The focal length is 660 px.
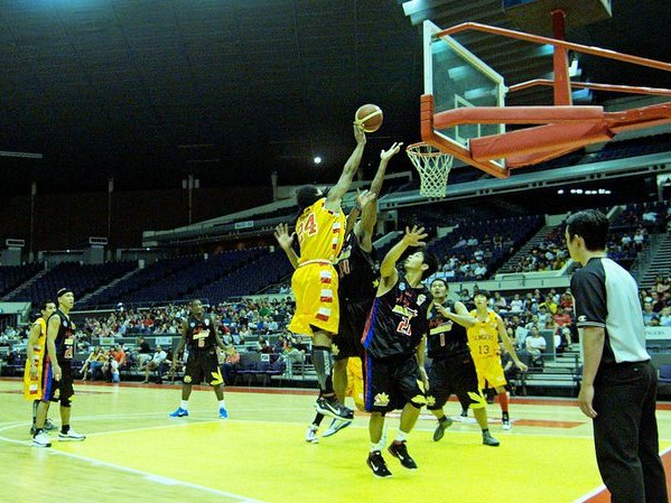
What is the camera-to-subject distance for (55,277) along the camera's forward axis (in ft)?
110

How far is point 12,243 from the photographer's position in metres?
35.9

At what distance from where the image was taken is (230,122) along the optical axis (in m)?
25.2

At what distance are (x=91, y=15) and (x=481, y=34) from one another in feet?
46.8

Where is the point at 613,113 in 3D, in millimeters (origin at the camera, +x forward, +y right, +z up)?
(5373, 2277, 1129)

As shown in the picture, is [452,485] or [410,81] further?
[410,81]

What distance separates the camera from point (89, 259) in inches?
1415

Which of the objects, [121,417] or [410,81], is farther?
[410,81]

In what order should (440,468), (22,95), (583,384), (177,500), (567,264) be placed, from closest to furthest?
1. (583,384)
2. (177,500)
3. (440,468)
4. (567,264)
5. (22,95)

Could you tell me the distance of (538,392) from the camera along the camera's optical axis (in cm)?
1334

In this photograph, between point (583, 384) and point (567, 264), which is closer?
point (583, 384)

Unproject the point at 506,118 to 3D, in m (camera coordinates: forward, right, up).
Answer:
(5.75, 1.50, 1.17)

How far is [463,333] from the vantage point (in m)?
7.09

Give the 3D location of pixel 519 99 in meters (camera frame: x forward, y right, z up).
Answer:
(7.81, 2.19, 1.81)

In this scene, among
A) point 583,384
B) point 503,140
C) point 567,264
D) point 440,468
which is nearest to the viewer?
point 583,384

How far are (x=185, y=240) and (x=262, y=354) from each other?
62.5 ft

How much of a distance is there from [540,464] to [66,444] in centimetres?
469

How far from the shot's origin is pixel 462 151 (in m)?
6.43

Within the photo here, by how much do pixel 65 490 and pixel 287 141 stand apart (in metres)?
23.9

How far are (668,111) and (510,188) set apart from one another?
821 inches

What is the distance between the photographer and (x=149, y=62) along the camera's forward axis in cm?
2097

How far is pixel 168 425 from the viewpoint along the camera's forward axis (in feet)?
28.1

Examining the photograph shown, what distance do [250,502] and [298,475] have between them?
3.19 ft
